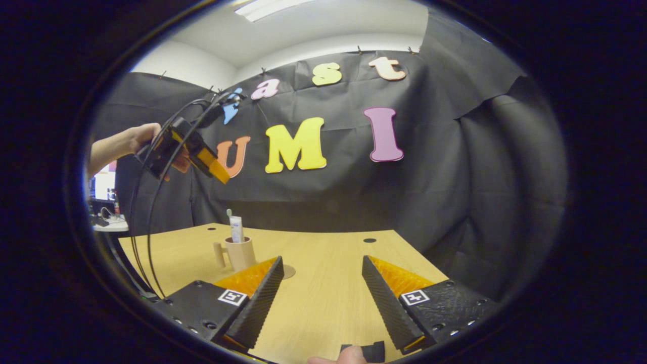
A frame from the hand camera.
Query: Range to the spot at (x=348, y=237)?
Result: 60.4 cm.
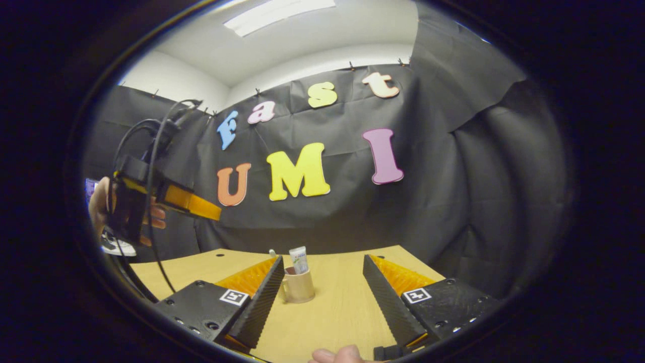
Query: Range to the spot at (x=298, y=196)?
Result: 78.5 cm.
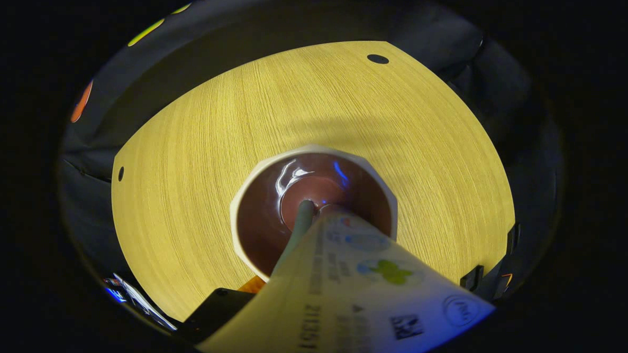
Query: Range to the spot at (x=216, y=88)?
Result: 27.1 cm.
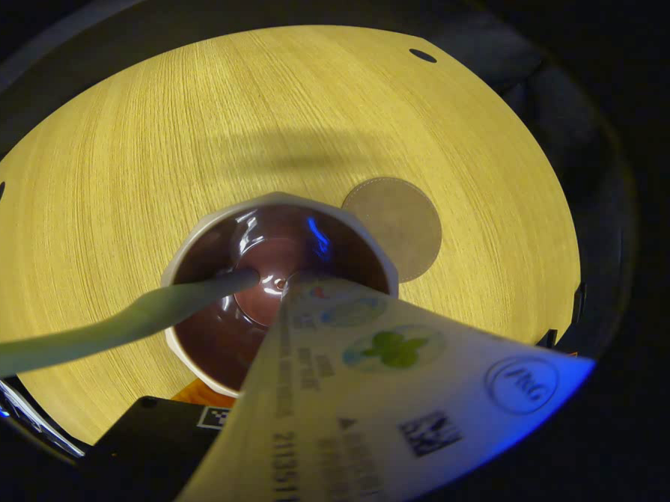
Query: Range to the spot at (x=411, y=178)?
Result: 22.3 cm.
